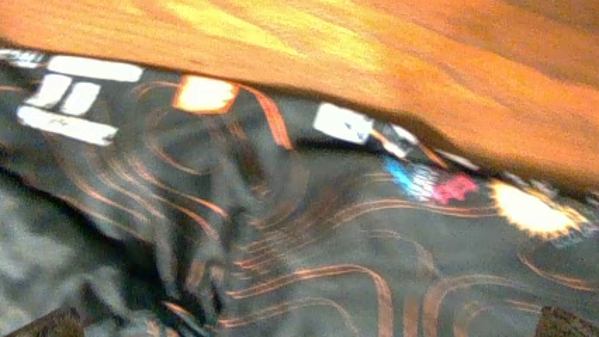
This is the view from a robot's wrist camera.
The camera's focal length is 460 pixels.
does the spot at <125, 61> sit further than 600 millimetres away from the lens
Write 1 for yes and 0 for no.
0

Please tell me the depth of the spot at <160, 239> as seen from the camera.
243 millimetres

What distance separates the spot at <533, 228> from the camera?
204 millimetres

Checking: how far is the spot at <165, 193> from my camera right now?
238 millimetres

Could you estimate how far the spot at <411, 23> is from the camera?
228 millimetres

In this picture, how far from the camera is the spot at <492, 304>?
209 millimetres

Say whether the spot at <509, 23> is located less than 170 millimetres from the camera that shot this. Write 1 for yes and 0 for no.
0

